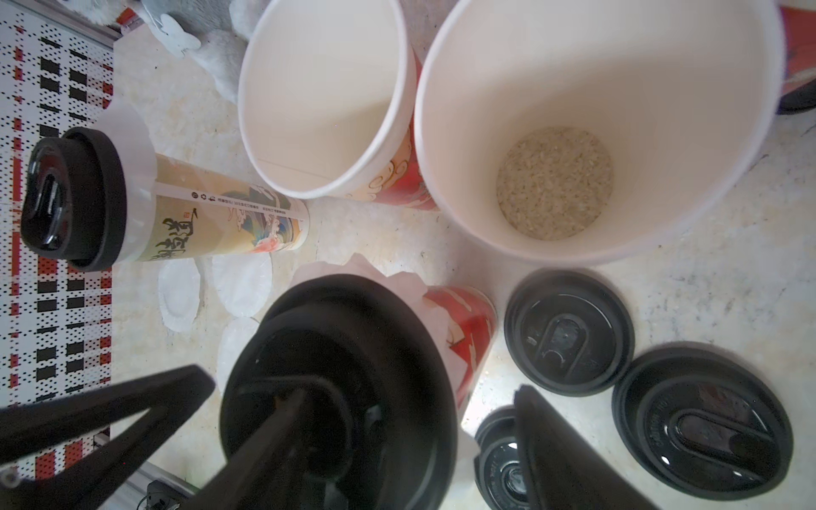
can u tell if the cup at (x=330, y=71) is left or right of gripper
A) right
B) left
B
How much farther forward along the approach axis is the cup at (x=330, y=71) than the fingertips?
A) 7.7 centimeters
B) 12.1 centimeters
B
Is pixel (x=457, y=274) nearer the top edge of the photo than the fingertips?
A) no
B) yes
B
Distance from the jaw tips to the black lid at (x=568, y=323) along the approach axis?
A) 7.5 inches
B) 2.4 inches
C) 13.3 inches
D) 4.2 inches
D
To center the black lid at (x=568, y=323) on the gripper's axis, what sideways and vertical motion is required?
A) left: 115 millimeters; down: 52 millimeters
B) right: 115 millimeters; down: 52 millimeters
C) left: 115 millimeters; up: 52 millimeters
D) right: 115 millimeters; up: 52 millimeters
B
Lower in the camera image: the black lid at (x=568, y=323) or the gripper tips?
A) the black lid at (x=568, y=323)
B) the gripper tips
B
